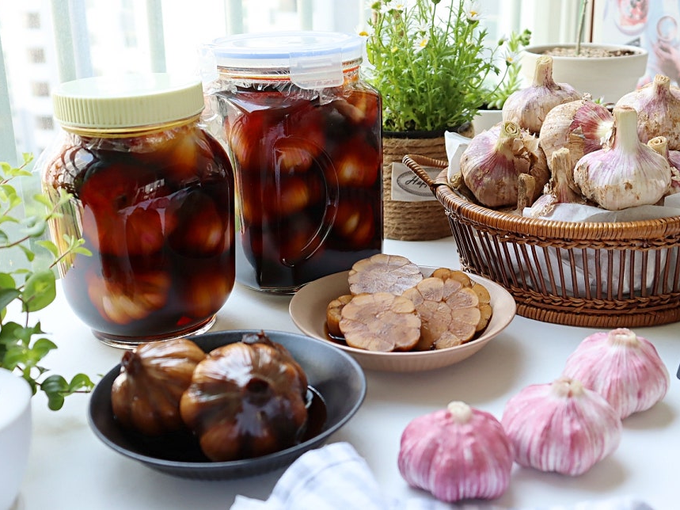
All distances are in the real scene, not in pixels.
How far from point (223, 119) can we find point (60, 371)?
0.29m

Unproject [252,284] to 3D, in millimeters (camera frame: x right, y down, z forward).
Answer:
(-94, 32, 844)

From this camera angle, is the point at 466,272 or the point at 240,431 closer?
the point at 240,431

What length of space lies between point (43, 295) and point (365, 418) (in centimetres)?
26

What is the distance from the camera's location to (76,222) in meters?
0.67

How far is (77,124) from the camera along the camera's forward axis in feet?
2.12

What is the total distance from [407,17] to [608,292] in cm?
44

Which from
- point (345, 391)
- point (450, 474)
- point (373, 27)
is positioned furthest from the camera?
point (373, 27)

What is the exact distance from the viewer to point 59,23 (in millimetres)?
1040

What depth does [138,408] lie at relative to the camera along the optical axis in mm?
530

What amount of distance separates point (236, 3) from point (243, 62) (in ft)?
1.68

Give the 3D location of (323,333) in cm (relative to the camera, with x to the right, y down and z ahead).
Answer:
(-2, 7, 71)

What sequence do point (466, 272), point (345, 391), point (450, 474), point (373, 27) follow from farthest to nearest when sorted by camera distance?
point (373, 27) → point (466, 272) → point (345, 391) → point (450, 474)

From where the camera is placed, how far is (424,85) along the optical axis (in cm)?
94

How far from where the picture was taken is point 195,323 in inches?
28.6

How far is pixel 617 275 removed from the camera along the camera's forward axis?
73cm

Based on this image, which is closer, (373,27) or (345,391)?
(345,391)

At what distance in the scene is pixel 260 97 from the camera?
75cm

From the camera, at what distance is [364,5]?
4.58 feet

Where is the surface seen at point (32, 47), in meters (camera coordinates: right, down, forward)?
(-0.41, -0.27, 1.03)

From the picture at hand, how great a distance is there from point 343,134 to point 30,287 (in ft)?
1.14

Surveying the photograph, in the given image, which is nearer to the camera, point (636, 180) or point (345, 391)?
point (345, 391)

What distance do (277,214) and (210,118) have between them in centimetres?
12
